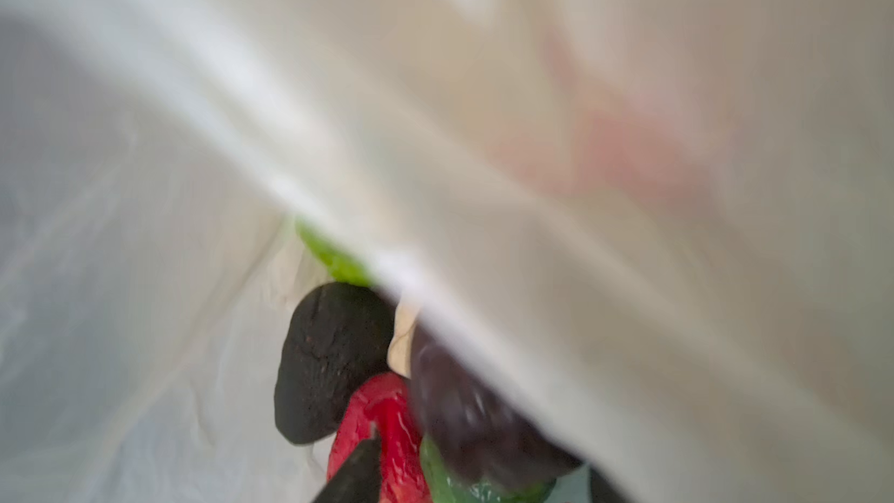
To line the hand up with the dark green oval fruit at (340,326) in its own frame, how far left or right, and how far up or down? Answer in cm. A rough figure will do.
left: 8 centimetres, down: 4 centimetres
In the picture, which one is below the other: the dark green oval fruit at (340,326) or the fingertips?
the fingertips
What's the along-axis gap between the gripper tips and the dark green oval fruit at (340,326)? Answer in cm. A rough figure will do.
~9 centimetres
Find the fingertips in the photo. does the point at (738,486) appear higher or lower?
lower
